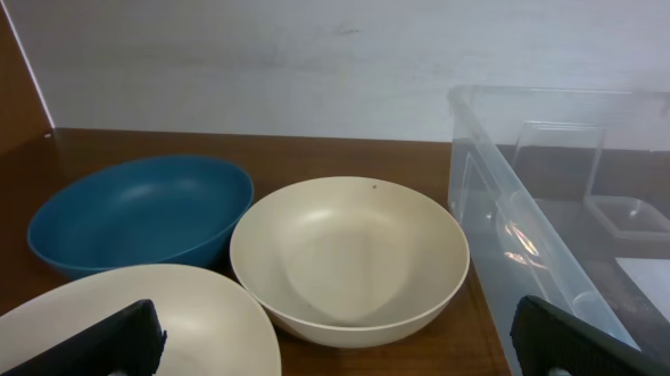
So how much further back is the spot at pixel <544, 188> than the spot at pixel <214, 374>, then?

165 millimeters

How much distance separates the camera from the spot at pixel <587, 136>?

367 millimeters

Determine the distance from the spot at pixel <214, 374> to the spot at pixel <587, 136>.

400 millimeters

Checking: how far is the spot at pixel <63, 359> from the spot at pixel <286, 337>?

239 millimeters

